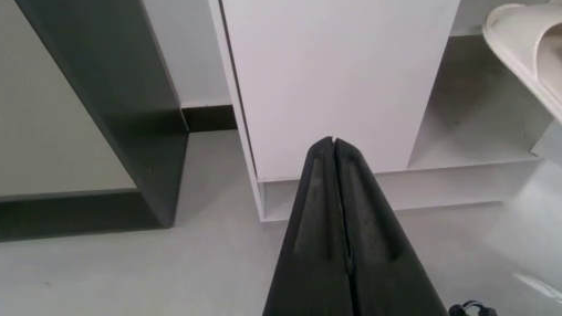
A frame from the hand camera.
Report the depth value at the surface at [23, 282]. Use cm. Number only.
63.3
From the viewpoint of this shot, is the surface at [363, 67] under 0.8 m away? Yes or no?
Yes.
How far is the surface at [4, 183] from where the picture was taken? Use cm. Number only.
55.1
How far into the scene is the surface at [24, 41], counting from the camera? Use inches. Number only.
15.1
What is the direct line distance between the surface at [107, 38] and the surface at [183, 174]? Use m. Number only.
0.318
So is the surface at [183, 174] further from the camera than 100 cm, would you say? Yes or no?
No.
